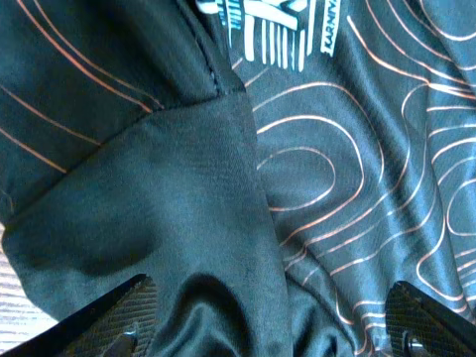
**Is the gripper pointing at the fabric at <287, 154> tightly enough, meaning within 10 millimeters? Format: JSON**
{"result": false}

**fingertips to the fabric at <287, 154>, forward component along the approach axis only, in millimeters? Format: JSON**
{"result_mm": 43}

